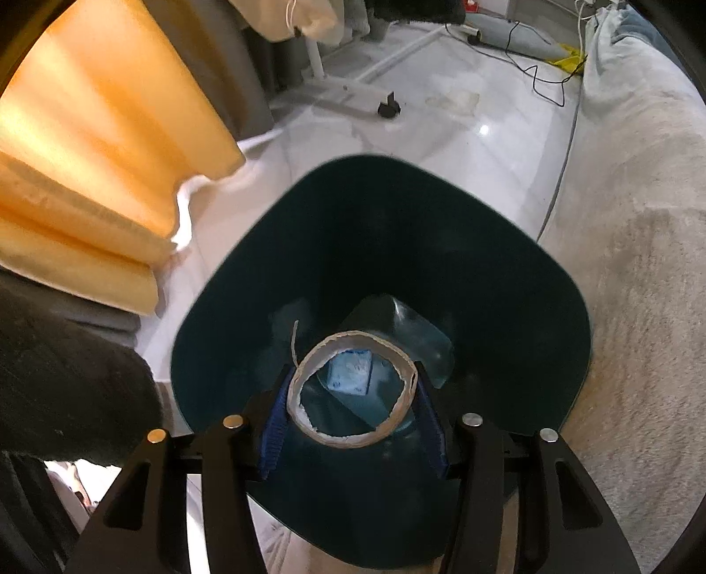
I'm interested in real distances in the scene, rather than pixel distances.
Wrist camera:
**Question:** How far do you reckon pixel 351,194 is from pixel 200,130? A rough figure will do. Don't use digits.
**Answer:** Forty centimetres.

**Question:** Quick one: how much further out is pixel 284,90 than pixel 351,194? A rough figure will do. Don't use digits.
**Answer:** Thirty-eight centimetres.

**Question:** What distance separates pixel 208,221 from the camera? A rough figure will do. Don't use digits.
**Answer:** Fifty-one centimetres.

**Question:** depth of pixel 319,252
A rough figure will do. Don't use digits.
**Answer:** Twenty-three centimetres.

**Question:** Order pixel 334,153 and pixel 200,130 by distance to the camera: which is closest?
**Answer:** Pixel 200,130.

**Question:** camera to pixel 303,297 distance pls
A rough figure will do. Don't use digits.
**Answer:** Twenty-seven centimetres.

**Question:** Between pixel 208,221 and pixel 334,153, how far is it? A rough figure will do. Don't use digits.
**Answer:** Thirty centimetres.

